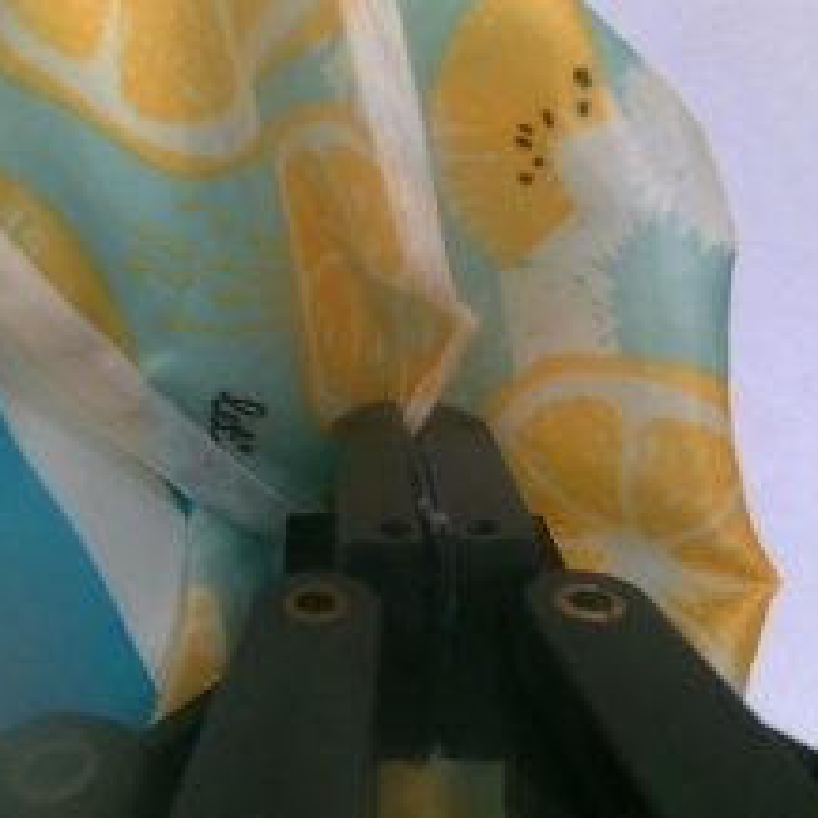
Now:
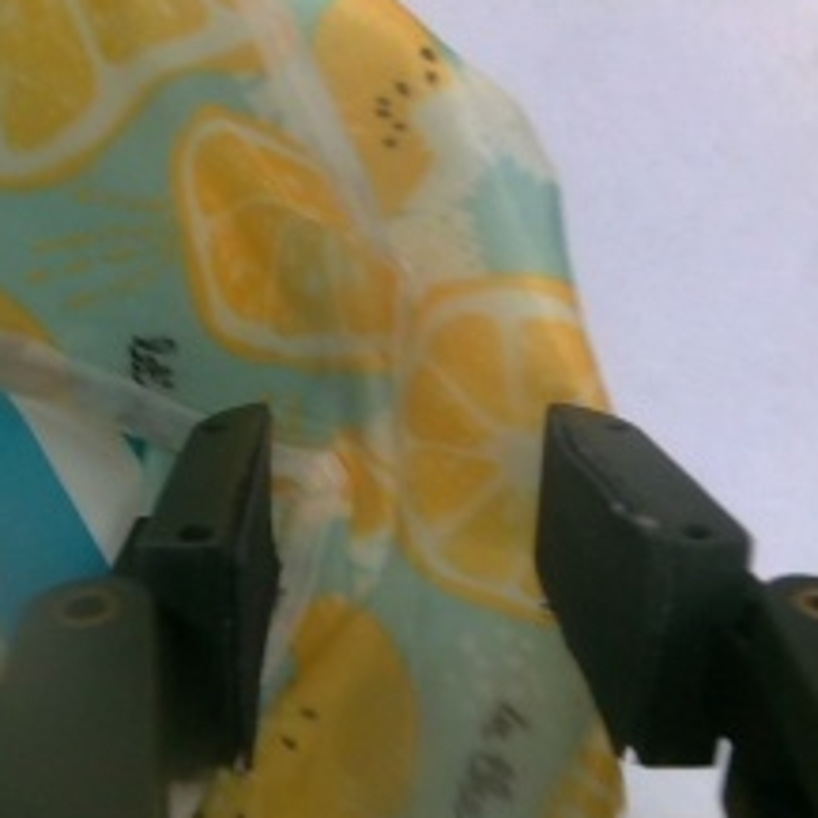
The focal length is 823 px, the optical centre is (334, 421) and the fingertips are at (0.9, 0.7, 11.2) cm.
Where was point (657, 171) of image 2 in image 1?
[801, 181]
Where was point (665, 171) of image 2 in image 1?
[810, 181]
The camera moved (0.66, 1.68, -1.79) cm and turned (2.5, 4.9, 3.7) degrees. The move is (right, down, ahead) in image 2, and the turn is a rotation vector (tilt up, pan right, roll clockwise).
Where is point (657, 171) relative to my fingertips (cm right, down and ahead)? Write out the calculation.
Match in image 1: (801, 181)
Lens distortion: small
Without the rotation = (801, 181) rotated by (-2.5, -4.9, -3.7) degrees = (693, 203)
Shift in x = 693 - 657 = 36 px
Pixels from centre = 693 - 334 = 359 px
Depth = (focal length * move right - pixels from centre * move ahead) / shift = (823 * 0.66 - 359 * (-1.79)) / 36 = (543.18 - (-642.61)) / 36 = 1185.79 / 36 = 32.9 cm
Right of the camera = (x - centre x) * depth / focal length = (657 - 334) * 32.9 / 823 = 12.9 cm
Down from the camera = (y - centre y) * depth / focal length = (171 - 421) * 32.9 / 823 = -10.0 cm
From the fingertips = (right, down, depth) - fingertips = (12.9, -10.0, 32.9) - (0.9, 0.7, 11.2) = (12.0, -10.7, 21.7) cm
Is that point where the fingertips would close? no
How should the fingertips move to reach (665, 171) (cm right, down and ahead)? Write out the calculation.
Match in image 1: (810, 181)
Lens distortion: small
Without the rotation = (810, 181) rotated by (-2.5, -4.9, -3.7) degrees = (701, 203)
Shift in x = 701 - 665 = 36 px
Pixels from centre = 701 - 334 = 367 px
Depth = (focal length * move right - pixels from centre * move ahead) / shift = (823 * 0.66 - 367 * (-1.79)) / 36 = (543.18 - (-656.93)) / 36 = 1200.11 / 36 = 33.3 cm
Right of the camera = (x - centre x) * depth / focal length = (665 - 334) * 33.3 / 823 = 13.4 cm
Down from the camera = (y - centre y) * depth / focal length = (171 - 421) * 33.3 / 823 = -10.1 cm
From the fingertips = (right, down, depth) - fingertips = (13.4, -10.1, 33.3) - (0.9, 0.7, 11.2) = (12.5, -10.8, 22.1) cm
Is that point where the fingertips would close? no
